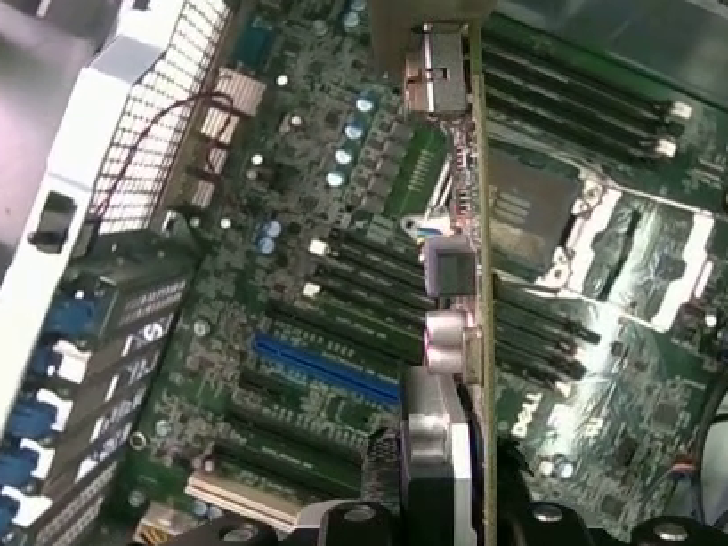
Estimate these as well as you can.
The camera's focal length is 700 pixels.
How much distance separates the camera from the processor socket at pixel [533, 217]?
Roughly 36.3 centimetres.
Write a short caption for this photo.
Circuit board held over an open computer
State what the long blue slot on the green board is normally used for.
Plugging in an expansion card
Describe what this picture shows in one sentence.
A narrow circuit board seen edge-on is held above a green Dell computer motherboard with memory slots, expansion slots and a processor socket, inside an open metal case.
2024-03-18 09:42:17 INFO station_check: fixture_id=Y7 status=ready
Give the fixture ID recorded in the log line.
Y7
